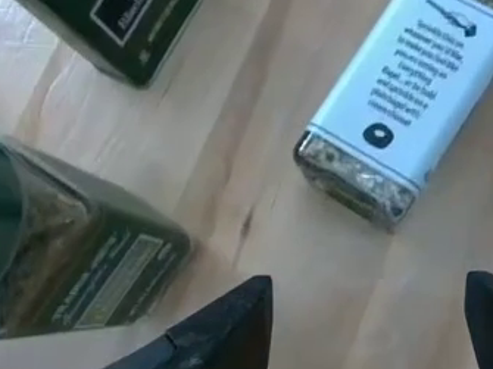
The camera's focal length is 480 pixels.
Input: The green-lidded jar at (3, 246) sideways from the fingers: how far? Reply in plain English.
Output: The lateral move that lines the hand up with the green-lidded jar at (3, 246) is 7.7 cm to the left.
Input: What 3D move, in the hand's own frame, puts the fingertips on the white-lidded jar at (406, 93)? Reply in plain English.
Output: The hand-frame displacement from the fingertips to the white-lidded jar at (406, 93) is 1.7 cm to the right, 4.0 cm up and 5.5 cm forward.
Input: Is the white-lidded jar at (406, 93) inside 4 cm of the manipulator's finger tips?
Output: No.
